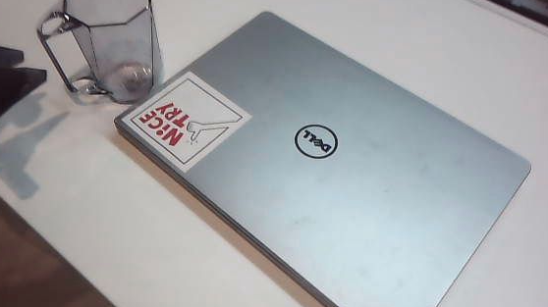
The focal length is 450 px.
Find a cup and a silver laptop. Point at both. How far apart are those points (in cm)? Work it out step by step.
Cup: at (105, 10), depth ≈ 43.8 cm
Silver laptop: at (369, 193), depth ≈ 38.8 cm
Offset in the image plane ≈ 30.2 cm
Depth offset = 43.8 - 38.8 = 5.0 cm
Distance = sqrt(offset in the image plane^2 + depth offset^2) = sqrt(30.2^2 + 5.0^2) = 30.6 cm
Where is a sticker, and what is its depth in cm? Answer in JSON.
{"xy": [189, 118], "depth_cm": 43.3}
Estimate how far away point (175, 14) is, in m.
0.55
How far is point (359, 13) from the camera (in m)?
0.55
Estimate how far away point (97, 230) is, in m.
0.39
